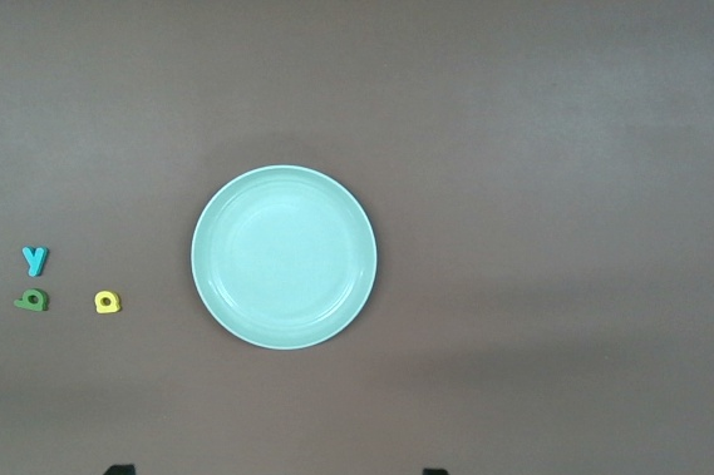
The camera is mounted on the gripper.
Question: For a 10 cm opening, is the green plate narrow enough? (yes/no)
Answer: No

